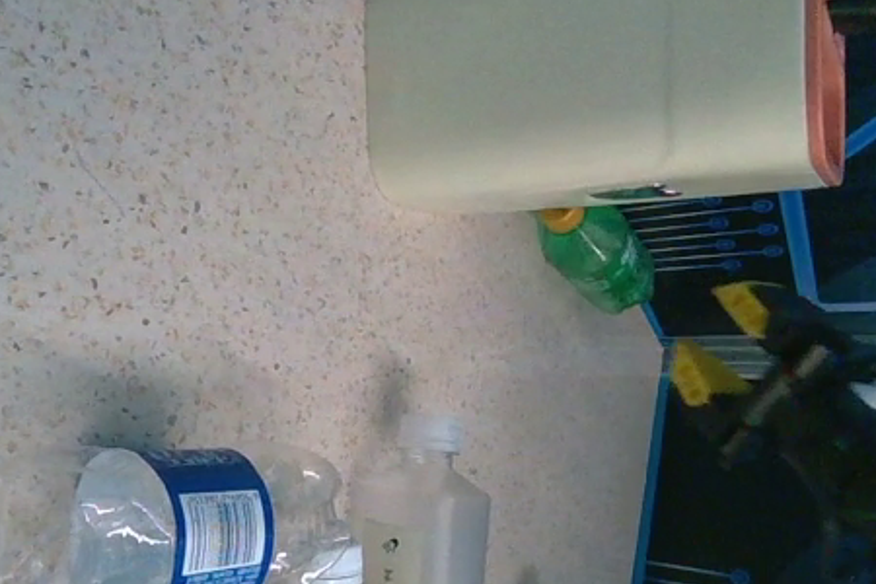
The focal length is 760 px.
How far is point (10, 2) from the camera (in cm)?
23.5
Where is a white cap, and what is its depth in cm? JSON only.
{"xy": [421, 431], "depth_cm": 37.7}
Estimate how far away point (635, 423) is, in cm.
79.1
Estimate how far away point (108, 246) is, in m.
0.266
